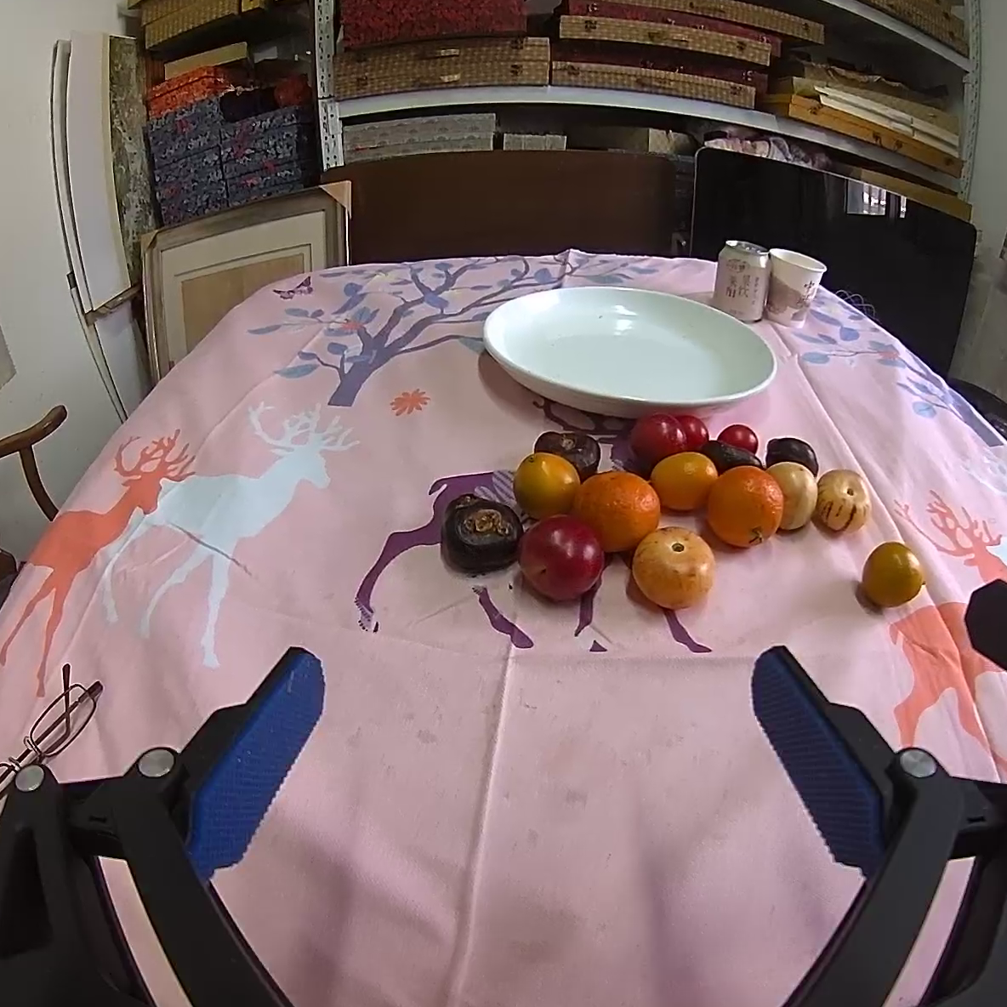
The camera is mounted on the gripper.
### Would it be false to say the dark round fruit @ (480, 536) is to the right of the paper cup from the camera's view? Return JSON.
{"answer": "yes"}

### Which way in the image would the dark round fruit @ (480, 536) need to slide to cover the paper cup, left or right? Return JSON.
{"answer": "right"}

